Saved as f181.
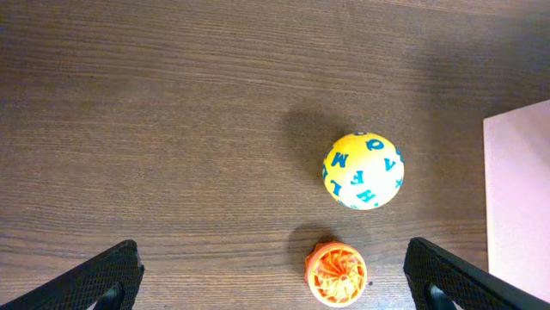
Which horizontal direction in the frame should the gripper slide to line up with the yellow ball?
right
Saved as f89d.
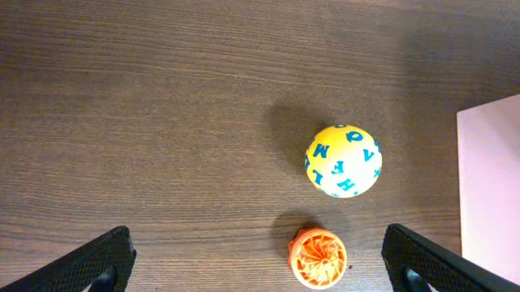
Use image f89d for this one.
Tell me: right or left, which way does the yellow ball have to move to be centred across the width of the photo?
left
